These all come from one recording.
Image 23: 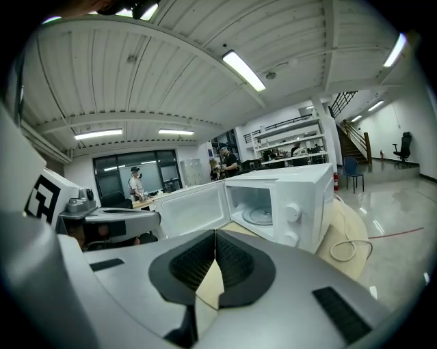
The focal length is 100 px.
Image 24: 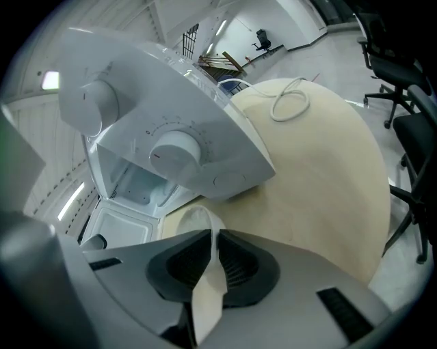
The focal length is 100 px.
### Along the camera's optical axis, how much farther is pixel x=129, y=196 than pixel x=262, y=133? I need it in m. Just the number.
0.12

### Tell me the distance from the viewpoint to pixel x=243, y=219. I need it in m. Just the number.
0.14

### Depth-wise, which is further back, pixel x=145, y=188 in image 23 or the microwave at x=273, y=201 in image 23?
pixel x=145, y=188 in image 23

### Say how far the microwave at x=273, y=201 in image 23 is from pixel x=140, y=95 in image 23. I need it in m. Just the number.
2.68

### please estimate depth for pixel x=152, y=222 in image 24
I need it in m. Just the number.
0.33

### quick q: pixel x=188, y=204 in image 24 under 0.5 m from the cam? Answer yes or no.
yes

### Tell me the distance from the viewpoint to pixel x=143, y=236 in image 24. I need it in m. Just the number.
0.28

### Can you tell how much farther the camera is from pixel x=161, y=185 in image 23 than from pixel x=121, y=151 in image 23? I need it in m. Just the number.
1.29

